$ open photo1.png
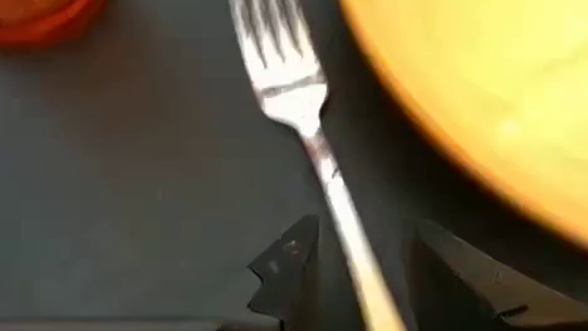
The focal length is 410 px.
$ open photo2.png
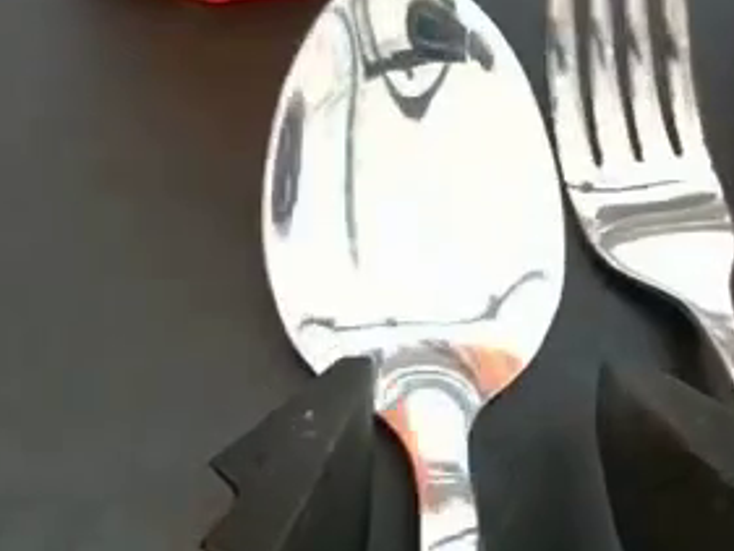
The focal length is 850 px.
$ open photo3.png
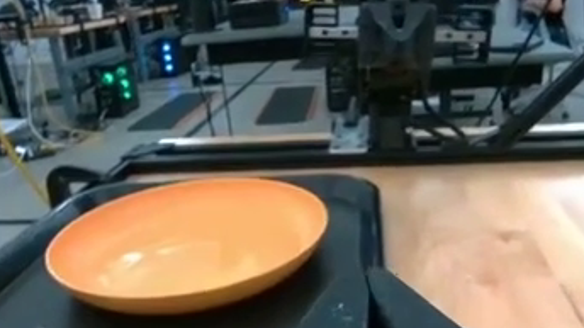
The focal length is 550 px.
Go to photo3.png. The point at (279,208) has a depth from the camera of 58.3 centimeters.
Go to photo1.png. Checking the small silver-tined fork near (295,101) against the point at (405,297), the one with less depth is the point at (405,297).
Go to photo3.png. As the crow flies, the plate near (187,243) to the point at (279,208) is 10.1 centimeters.
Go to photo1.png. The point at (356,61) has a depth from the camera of 16.2 centimeters.
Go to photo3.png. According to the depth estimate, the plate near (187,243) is 56.7 centimeters from the camera.
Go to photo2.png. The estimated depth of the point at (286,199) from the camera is 13.1 centimeters.
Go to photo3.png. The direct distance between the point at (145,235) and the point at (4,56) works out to 488.4 centimeters.
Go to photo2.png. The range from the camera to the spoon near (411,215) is 13.0 centimeters.
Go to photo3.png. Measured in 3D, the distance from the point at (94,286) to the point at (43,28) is 456.1 centimeters.
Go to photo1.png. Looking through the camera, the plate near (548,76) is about 15.4 centimeters away.
